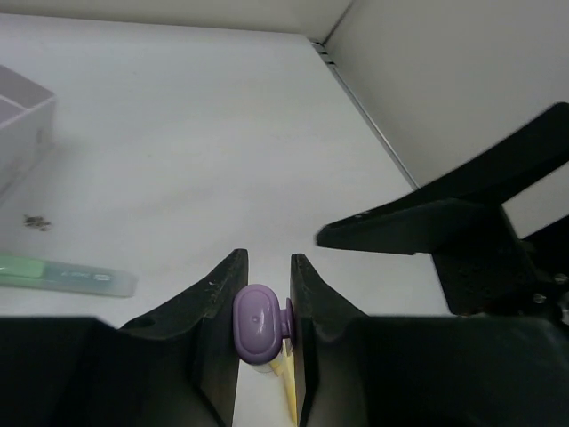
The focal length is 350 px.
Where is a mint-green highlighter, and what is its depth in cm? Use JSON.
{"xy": [20, 271], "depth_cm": 28.3}
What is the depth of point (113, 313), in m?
0.314
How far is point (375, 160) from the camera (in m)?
0.678
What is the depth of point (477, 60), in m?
0.662
